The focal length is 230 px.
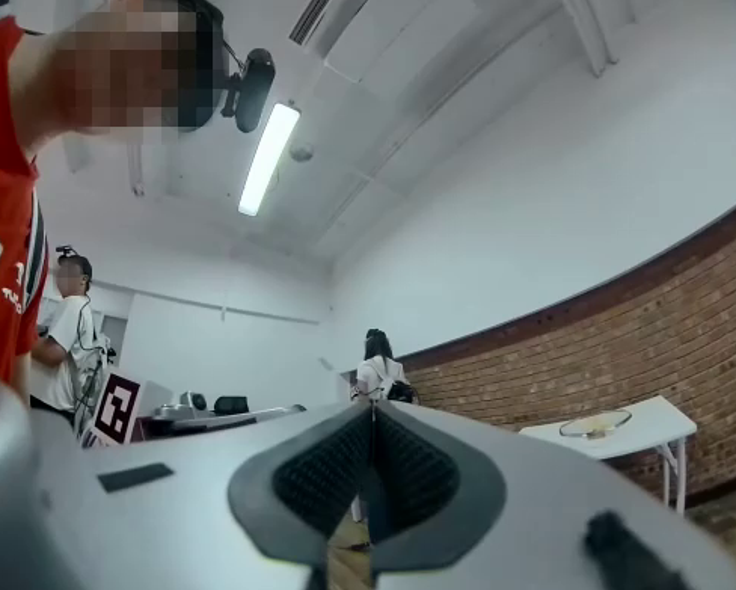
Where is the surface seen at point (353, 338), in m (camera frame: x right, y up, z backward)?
(-0.181, -0.552, -2.825)

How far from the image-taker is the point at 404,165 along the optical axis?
2232mm

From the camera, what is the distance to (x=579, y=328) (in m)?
1.119

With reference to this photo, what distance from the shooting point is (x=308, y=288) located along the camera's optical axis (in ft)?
10.970

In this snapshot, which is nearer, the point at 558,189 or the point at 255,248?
the point at 558,189

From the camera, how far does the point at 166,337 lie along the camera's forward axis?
1987 millimetres

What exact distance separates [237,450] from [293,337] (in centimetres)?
307.7

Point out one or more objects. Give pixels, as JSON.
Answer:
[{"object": "glass pot lid", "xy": [596, 424]}, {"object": "white table", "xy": [656, 430]}]

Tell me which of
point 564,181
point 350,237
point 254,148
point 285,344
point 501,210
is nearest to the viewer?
point 564,181

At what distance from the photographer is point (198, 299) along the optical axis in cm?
234.3

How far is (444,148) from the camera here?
204.6cm

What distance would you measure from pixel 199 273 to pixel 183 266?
0.754ft

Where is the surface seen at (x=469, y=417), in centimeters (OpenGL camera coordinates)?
(80.8, -97.9, -159.9)

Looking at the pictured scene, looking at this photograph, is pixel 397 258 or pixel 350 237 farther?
pixel 350 237

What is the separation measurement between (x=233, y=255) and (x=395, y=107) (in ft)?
8.643

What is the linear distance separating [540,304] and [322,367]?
8.696 ft

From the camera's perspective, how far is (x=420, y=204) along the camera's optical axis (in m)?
2.322

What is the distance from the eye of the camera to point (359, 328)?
2.771 metres
